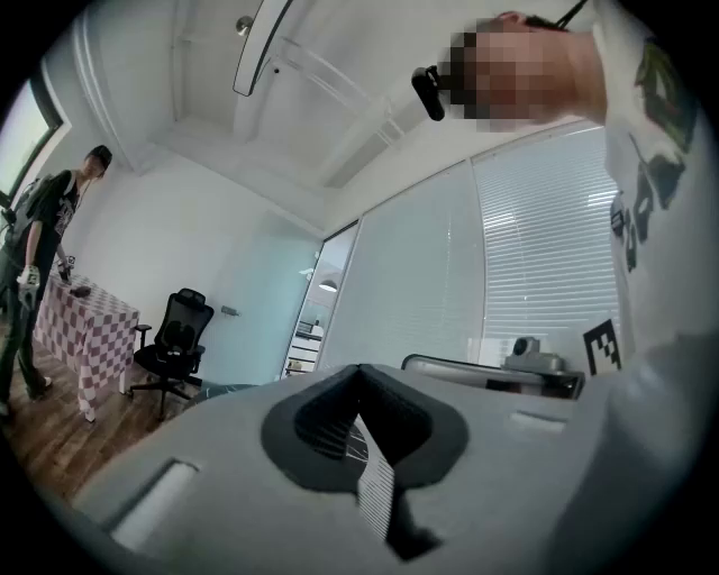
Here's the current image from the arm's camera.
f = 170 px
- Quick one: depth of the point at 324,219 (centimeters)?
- The point at 324,219 sits about 257.2 cm away.
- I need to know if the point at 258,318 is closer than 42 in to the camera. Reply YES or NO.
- NO
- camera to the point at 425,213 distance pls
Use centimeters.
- Estimated at 104.5 cm.
